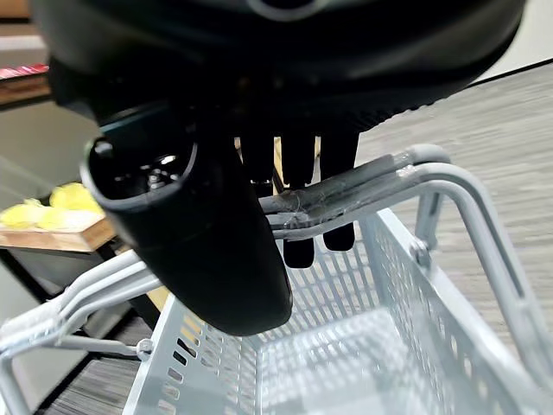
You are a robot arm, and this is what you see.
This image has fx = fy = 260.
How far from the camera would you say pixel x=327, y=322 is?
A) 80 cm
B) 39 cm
B
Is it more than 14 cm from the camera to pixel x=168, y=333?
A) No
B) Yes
B
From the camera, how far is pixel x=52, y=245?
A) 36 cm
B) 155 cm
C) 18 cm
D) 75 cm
D
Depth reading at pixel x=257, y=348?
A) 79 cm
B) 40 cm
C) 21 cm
B
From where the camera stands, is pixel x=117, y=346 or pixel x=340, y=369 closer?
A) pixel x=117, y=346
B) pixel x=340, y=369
A
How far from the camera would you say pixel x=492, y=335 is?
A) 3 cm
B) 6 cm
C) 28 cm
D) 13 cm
D
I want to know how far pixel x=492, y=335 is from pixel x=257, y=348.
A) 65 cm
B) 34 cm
B
